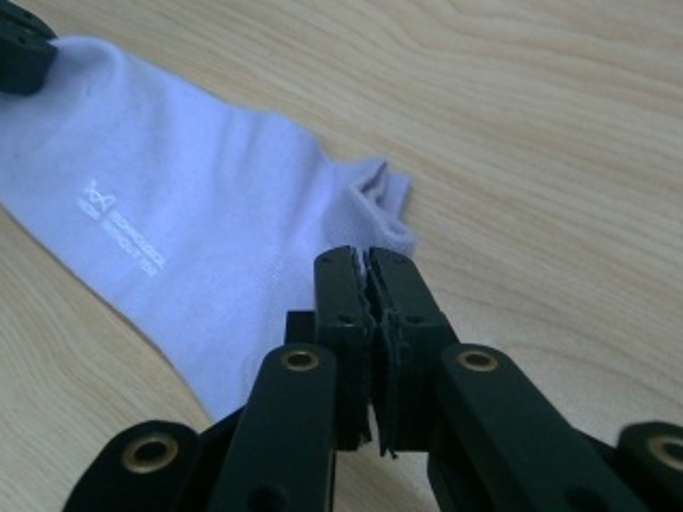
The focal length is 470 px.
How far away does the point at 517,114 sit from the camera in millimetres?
171

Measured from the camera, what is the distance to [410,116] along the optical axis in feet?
0.571

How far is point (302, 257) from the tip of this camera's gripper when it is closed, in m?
0.030

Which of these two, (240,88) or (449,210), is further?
(240,88)

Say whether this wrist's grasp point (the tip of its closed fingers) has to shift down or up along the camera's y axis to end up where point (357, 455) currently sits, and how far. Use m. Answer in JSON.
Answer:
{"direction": "down", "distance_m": 0.045}

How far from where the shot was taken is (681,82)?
0.560ft

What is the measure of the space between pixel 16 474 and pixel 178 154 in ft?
0.367

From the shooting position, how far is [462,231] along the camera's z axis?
0.496 ft

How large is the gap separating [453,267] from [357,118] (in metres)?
0.070

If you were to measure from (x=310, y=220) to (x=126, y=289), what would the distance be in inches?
2.54

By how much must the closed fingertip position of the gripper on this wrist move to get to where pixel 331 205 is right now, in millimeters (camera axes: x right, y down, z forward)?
(-7, -22, 34)

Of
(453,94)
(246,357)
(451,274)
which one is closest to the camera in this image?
(246,357)

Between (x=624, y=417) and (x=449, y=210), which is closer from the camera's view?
(x=624, y=417)

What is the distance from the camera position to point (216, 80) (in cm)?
19.1

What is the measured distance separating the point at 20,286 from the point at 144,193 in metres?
0.053

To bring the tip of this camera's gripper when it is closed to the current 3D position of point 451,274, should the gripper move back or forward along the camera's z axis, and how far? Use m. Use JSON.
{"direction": "forward", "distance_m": 0.032}

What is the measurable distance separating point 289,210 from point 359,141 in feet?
0.146

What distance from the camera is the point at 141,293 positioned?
0.483ft

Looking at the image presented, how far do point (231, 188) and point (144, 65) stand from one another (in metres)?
0.070

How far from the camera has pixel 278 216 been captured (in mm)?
143

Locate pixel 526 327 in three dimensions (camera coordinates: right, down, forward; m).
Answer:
(0.053, 0.021, 0.136)

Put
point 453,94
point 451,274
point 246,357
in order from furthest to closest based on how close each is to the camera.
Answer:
point 453,94 → point 451,274 → point 246,357

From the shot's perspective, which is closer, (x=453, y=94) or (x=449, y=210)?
(x=449, y=210)

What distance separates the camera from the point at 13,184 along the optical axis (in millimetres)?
168

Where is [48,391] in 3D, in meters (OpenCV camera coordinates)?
(-0.090, 0.042, 0.138)

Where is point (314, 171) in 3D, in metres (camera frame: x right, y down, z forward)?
(-0.009, -0.028, 0.156)

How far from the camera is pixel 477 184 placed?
0.521ft
